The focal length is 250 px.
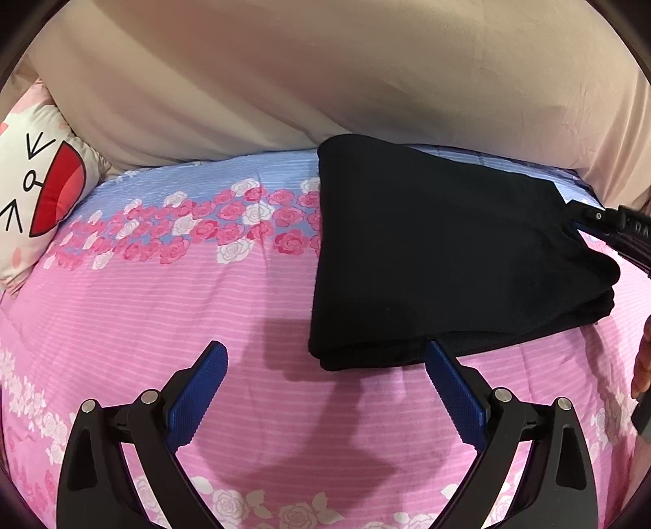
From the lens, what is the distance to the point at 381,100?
22.6cm

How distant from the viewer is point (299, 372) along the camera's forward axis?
0.480ft

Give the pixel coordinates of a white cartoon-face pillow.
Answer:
(36, 194)

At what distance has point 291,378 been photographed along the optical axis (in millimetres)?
144

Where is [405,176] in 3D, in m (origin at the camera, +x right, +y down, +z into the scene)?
(0.059, -0.073, 0.175)

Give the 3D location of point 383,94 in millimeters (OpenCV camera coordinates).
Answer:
(60, -191, 215)

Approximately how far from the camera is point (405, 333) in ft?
0.377

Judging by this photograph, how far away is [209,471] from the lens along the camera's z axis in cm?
10.1

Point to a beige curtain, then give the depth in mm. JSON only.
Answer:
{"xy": [326, 73], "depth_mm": 198}

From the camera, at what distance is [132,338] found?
0.514 feet

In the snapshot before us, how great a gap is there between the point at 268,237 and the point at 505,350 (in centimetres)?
22.0

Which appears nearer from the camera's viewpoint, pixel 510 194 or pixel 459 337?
pixel 459 337

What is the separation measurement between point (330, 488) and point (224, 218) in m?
0.254

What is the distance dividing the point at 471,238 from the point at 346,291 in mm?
91

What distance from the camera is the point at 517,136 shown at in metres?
0.234

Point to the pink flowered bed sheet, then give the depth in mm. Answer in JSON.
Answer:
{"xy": [202, 309], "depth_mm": 176}

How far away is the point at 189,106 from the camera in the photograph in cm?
24.3

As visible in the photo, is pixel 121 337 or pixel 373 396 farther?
pixel 121 337

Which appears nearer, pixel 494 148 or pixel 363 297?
pixel 363 297

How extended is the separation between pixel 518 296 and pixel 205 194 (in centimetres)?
33.7
